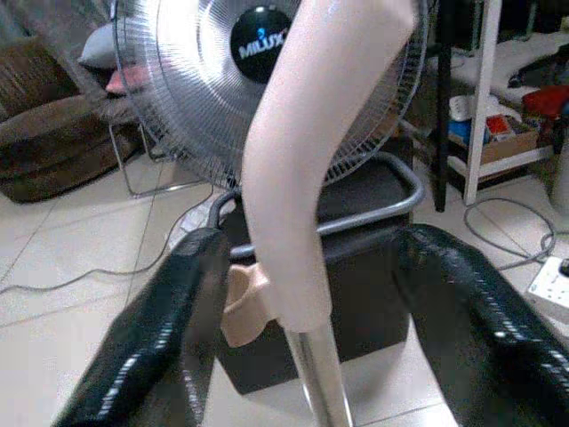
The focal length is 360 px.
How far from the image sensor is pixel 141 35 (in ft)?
1.737

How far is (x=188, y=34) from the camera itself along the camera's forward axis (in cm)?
53.6

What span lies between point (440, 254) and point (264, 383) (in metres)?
0.798

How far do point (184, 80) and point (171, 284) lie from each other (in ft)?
1.812

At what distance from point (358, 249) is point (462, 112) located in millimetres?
762

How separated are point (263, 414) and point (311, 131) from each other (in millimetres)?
796

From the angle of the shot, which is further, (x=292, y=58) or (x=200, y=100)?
(x=200, y=100)

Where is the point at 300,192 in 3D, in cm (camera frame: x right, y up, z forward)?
(0.4, 0.5, 9.5)

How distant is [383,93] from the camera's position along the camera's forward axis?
0.568 m

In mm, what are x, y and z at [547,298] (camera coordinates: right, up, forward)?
(558, -188, 769)

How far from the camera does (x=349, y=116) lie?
0.090 meters

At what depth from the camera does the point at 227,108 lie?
568mm

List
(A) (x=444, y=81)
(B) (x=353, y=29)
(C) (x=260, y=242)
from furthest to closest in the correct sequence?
(A) (x=444, y=81) > (C) (x=260, y=242) > (B) (x=353, y=29)

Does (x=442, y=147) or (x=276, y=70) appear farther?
(x=442, y=147)

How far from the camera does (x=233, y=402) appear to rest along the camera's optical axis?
0.779 meters

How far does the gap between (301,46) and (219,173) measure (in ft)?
1.811

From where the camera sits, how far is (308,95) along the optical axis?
8.5 centimetres

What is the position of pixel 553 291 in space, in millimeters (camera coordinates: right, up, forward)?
(578, -175, 779)

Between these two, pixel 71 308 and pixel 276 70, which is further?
pixel 71 308

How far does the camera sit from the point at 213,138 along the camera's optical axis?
0.589m

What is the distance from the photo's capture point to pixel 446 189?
116.6cm

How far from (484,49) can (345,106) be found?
96.3cm

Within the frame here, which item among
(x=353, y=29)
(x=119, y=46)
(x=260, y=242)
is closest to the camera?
(x=353, y=29)
